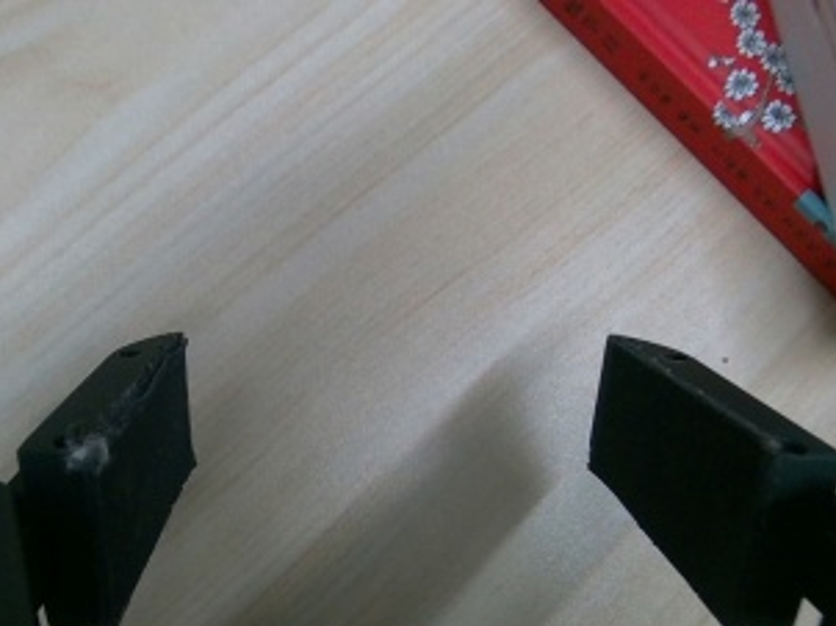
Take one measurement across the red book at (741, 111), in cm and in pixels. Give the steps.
True size ≈ 2.6 cm
Opposite edges: (696, 157), (786, 67)
Size in the image = √((786 − 696)² + (157 − 67)²) = 127 px
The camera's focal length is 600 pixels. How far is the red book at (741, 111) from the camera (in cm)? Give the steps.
Distance from the camera = focal length × true size ÷ size in the image = 600 × 2.6 ÷ 127 = 12.3 cm
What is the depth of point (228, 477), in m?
0.111
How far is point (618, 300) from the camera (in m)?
0.126
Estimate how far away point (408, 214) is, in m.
0.125
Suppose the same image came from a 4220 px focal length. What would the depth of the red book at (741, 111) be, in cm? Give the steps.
Distance from the camera = focal length × true size ÷ size in the image = 4220 × 2.6 ÷ 127 = 86.4 cm
